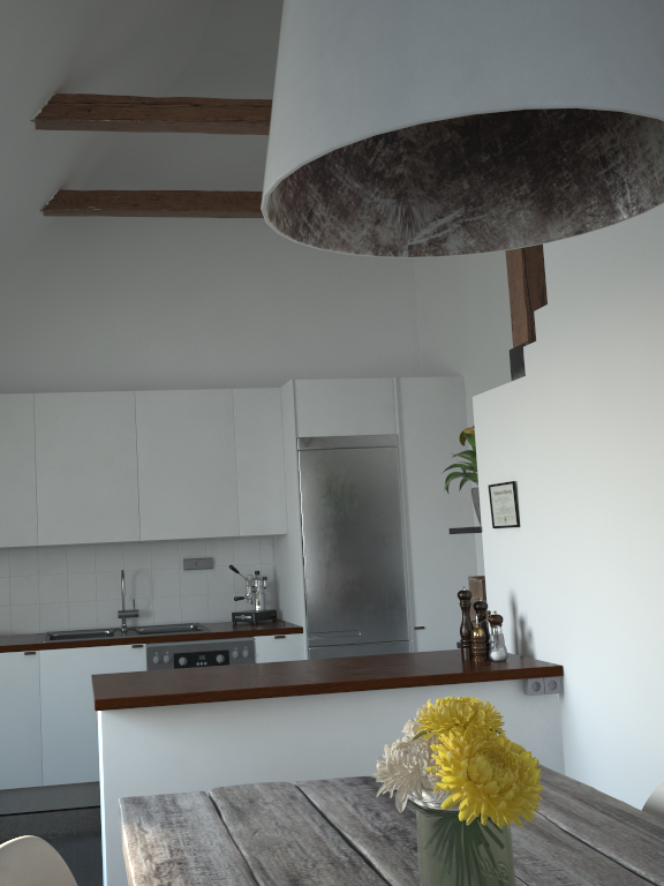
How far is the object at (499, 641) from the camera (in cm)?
392.9
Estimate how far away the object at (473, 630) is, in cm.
405.4
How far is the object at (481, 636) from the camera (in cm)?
396.5
